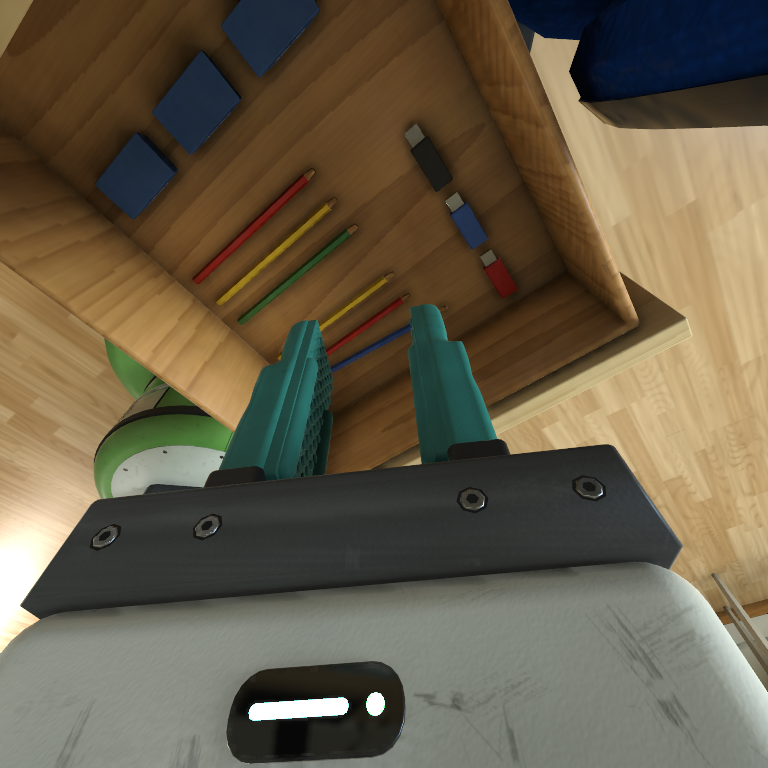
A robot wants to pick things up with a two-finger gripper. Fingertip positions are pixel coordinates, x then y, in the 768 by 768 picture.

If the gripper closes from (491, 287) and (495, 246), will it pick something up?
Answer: No

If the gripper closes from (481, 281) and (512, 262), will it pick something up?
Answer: Yes

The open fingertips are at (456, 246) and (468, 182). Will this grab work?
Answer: No

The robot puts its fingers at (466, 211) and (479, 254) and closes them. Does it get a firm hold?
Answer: No

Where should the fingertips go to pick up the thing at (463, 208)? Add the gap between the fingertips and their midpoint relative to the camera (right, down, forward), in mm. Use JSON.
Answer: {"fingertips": [[445, 233], [484, 205]], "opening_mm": 40, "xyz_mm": [74, -150, 352]}

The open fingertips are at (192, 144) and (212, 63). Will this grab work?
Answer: No

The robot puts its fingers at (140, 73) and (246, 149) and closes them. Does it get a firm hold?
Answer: Yes

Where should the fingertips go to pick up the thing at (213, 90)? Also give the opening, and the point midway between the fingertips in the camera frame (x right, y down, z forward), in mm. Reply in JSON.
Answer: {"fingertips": [[168, 67], [232, 140]], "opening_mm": 58, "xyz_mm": [-140, -215, 299]}

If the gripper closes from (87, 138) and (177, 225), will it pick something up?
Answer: Yes

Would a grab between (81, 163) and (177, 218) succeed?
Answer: No

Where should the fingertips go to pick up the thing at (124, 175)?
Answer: [[109, 144], [171, 205]]

